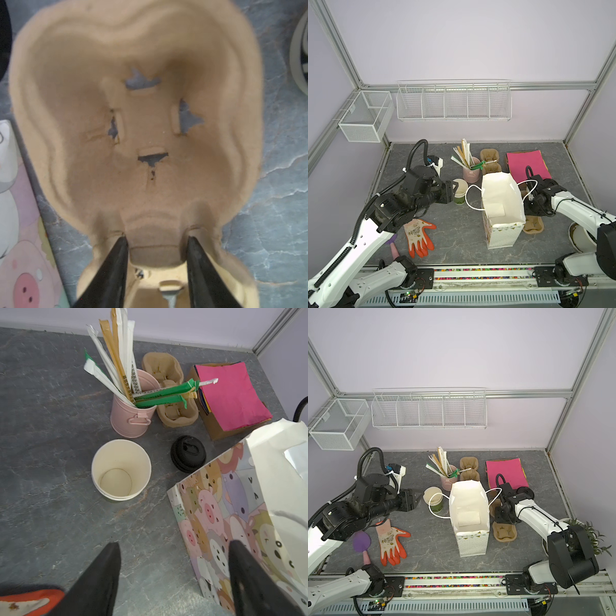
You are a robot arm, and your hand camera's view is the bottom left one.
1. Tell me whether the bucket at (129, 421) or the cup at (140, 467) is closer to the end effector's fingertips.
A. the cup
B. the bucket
A. the cup
